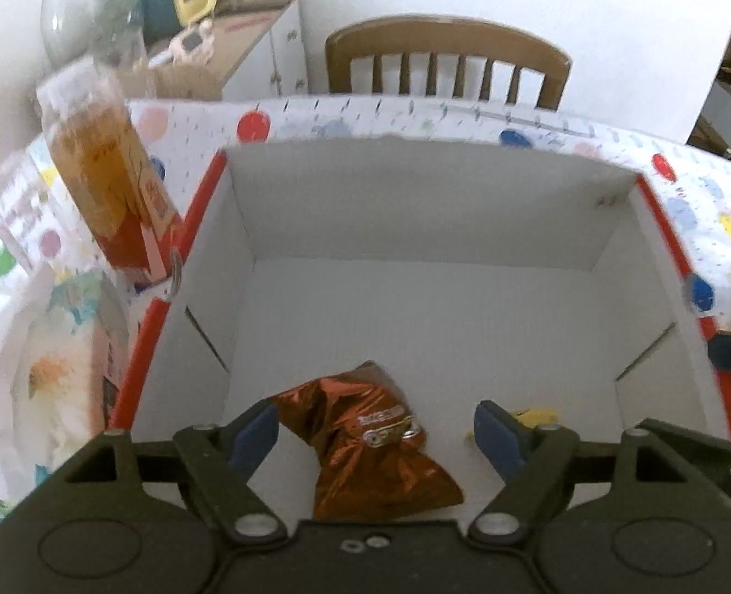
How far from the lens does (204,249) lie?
0.211m

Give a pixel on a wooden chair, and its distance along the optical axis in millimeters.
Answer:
(447, 36), 613 millimeters

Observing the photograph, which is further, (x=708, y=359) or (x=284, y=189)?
(x=284, y=189)

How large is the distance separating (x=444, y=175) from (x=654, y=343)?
0.545ft

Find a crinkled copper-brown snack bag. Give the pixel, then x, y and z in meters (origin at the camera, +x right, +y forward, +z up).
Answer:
(371, 444), at (0.003, 0.179, -0.067)

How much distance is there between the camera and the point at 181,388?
184 millimetres

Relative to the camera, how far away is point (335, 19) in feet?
2.885

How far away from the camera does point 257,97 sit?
62.8cm

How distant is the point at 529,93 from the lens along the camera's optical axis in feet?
3.227

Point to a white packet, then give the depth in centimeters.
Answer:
[53, 372], 17.1 centimeters

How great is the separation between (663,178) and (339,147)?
40.5 cm

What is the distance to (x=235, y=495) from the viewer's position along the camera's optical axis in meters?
0.067

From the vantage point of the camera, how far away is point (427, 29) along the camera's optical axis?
606 millimetres

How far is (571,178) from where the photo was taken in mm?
232

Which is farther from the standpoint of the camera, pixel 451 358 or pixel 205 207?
pixel 451 358

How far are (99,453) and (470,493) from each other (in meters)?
0.198

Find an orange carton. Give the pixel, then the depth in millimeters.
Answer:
(114, 181), 226 millimeters

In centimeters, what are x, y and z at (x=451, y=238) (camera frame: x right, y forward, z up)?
(6.0, 28.3, 4.2)

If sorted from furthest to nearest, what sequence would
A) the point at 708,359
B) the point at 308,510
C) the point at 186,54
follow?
the point at 186,54 > the point at 308,510 > the point at 708,359

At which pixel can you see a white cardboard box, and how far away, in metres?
(432,318), 0.278 metres

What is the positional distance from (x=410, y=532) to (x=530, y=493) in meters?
0.025

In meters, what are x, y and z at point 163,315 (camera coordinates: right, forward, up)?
(-0.092, 0.169, -0.008)
